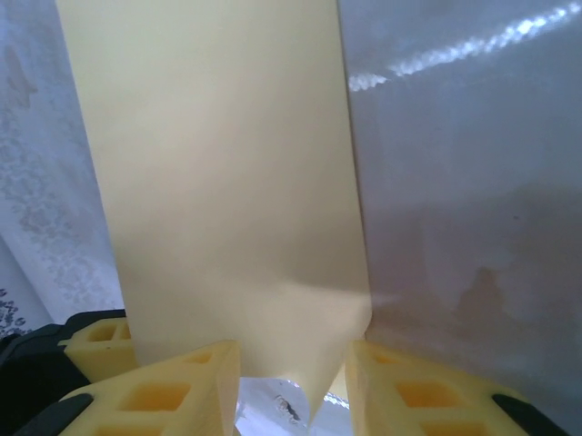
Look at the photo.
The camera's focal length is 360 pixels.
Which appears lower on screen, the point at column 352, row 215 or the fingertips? The fingertips
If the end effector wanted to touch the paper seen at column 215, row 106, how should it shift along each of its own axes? Left by 2 cm, then up by 6 cm, then forward by 3 cm
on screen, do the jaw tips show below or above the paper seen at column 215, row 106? Below
